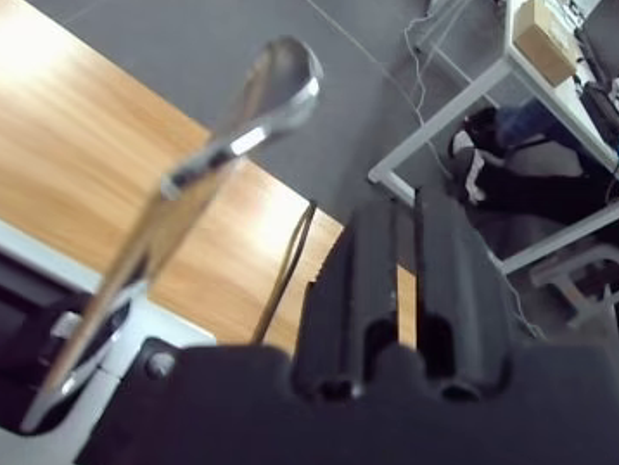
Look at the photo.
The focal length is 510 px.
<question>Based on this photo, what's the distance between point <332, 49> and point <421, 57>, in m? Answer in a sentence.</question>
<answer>They're about 0.73 m apart.</answer>
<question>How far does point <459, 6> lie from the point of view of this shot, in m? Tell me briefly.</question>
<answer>3.12 m from the camera.</answer>
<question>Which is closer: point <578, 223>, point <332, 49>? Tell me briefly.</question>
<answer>point <578, 223></answer>
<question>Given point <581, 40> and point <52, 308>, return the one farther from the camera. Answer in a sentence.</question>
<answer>Point <581, 40> is deeper.</answer>
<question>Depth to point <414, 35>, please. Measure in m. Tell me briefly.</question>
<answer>2.89 m or so.</answer>
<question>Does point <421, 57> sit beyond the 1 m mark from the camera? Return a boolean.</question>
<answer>true</answer>
